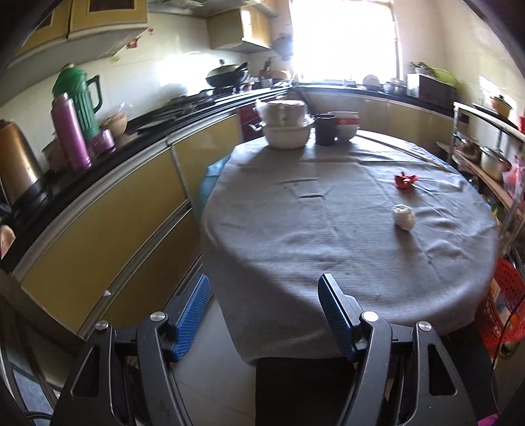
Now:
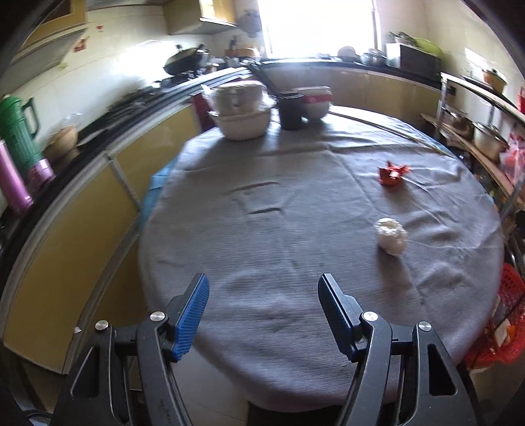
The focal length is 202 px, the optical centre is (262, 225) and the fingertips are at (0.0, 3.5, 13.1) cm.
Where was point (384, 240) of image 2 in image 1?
[399, 217]
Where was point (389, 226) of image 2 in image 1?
[402, 208]
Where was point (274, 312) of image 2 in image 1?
[324, 257]
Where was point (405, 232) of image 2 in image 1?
[414, 213]
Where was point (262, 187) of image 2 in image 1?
[306, 181]
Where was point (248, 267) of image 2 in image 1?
[301, 229]
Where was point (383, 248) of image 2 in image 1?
[398, 225]
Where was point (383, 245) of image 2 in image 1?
[398, 222]
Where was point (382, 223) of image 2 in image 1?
[397, 207]
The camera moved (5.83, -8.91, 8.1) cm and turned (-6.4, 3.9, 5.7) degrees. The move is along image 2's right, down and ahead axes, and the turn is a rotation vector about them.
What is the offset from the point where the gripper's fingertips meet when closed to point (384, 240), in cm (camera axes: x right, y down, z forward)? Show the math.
In image 1: (399, 217)
Lens distortion: too large to triangulate
Depth by eye ~ 22.3 cm
Right of the camera ~ 15.5 cm
Down from the camera ~ 2.0 cm
Offset = (right, down, depth) - fingertips = (15.5, 2.0, 22.3) - (0.0, 3.5, 13.1) = (15.5, -1.5, 9.2) cm
If I closed now, would that point be between the fingertips? no
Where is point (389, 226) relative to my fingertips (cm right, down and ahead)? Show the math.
In image 1: (402, 208)
Lens distortion: too large to triangulate
Depth by eye ~ 22.8 cm
Right of the camera ~ 16.8 cm
Down from the camera ~ 0.2 cm
Offset = (right, down, depth) - fingertips = (16.8, 0.2, 22.8) - (0.0, 3.5, 13.1) = (16.8, -3.3, 9.7) cm
If I closed now, would that point be between the fingertips? no
